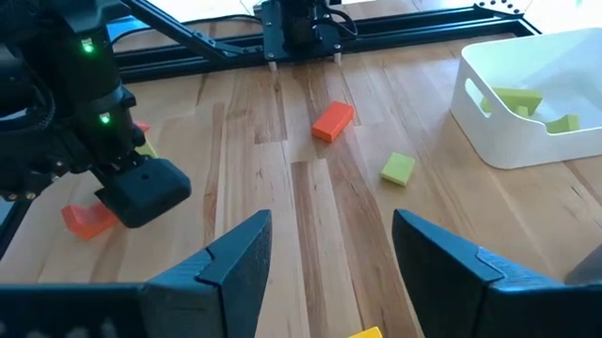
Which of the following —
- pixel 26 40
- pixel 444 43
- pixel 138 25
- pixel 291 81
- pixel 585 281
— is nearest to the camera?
pixel 26 40

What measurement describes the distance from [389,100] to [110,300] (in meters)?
0.443

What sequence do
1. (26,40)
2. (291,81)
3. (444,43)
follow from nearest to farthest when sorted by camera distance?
(26,40), (291,81), (444,43)

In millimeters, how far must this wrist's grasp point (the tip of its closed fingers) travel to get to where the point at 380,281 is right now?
202

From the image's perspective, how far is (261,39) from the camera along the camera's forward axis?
540 millimetres

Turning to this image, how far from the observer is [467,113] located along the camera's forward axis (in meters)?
0.369

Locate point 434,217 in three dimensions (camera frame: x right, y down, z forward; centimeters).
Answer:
(13.3, 5.0, 31.9)

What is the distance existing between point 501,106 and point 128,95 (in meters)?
0.352

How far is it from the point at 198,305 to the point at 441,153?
0.373m

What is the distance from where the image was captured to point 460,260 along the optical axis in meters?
0.069

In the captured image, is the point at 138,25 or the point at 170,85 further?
the point at 138,25

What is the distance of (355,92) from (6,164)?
0.390 m

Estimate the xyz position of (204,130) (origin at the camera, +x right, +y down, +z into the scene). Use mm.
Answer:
(-143, -55, 427)

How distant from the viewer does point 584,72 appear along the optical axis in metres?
0.400

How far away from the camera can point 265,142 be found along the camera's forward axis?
40.5 centimetres

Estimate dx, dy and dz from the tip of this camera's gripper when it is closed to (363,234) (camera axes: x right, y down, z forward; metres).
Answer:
(0.047, 0.047, 0.204)

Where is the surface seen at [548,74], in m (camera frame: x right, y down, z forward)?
(0.329, -0.130, 0.411)

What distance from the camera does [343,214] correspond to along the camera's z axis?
329 mm

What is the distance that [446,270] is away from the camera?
0.237 ft

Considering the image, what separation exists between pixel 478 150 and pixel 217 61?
411 mm

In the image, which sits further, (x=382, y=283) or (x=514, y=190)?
(x=514, y=190)

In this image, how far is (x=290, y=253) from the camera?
0.305 meters

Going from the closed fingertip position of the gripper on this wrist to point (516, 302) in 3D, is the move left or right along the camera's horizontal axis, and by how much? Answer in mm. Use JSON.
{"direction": "right", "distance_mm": 26}

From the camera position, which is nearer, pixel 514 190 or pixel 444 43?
pixel 514 190

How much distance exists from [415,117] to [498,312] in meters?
0.387

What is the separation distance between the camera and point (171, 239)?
1.063 feet

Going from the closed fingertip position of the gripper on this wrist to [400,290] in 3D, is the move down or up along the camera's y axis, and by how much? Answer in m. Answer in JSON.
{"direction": "down", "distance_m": 0.091}
